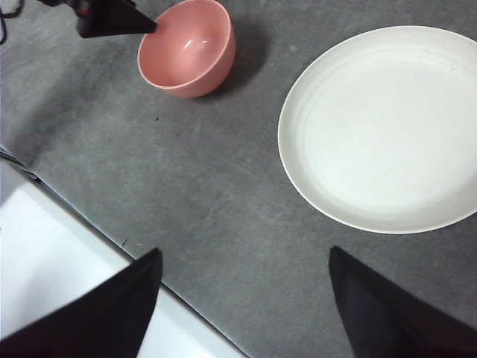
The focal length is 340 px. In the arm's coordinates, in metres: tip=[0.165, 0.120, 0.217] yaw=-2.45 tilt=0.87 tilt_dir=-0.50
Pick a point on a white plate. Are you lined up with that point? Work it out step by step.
White plate: at (378, 123)
Where the gripper would land if lowered vertically: (333, 298)
Error right in the image ≈ 0.059 m
Error up in the image ≈ 0.155 m
Image right, in the arm's axes = (cos(yaw), sin(yaw)) = (cos(-2.45), sin(-2.45)) = (-0.770, -0.638)
Image up, in the arm's axes = (-sin(yaw), cos(yaw)) = (0.638, -0.770)
Move = error right * image right + error up * image up = 0.059 * (-0.770, -0.638) + 0.155 * (0.638, -0.770) = (0.053, -0.157) m
Goal = tip + move = (0.165, 0.120) + (0.053, -0.157) = (0.218, -0.037) m
Length of the move = sqrt(0.053^2 + (-0.157)^2) = 0.166 m
Lined up (within 0.02 m)? 0.166 >= 0.02, so no
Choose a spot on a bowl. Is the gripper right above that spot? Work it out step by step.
Bowl: at (184, 59)
Where the gripper would land if lowered vertically: (333, 298)
Error right in the image ≈ -0.154 m
Error up in the image ≈ 0.289 m
Image right, in the arm's axes = (cos(yaw), sin(yaw)) = (cos(-2.45), sin(-2.45)) = (-0.770, -0.638)
Image up, in the arm's axes = (-sin(yaw), cos(yaw)) = (0.638, -0.770)
Move = error right * image right + error up * image up = -0.154 * (-0.770, -0.638) + 0.289 * (0.638, -0.770) = (0.303, -0.124) m
Goal = tip + move = (0.165, 0.120) + (0.303, -0.124) = (0.468, -0.004) m
Length of the move = sqrt(0.303^2 + (-0.124)^2) = 0.327 m
Lined up (within 0.02 m)? 0.327 >= 0.02, so no
